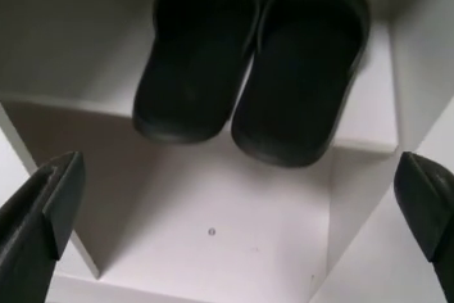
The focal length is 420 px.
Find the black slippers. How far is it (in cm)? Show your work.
Pixel: (248, 51)
Endpoints: (155, 39), (351, 79)
Size in pixels = sqrt((351 - 155)**2 + (79 - 39)**2) = 200 px
Actual size ~ 15.0 cm
Distance from the camera = focal length * actual size / size in pixels = 420 * 15.0 / 200 = 31.5 cm
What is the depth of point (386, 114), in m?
0.301
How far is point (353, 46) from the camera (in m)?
0.304
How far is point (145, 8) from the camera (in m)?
0.389
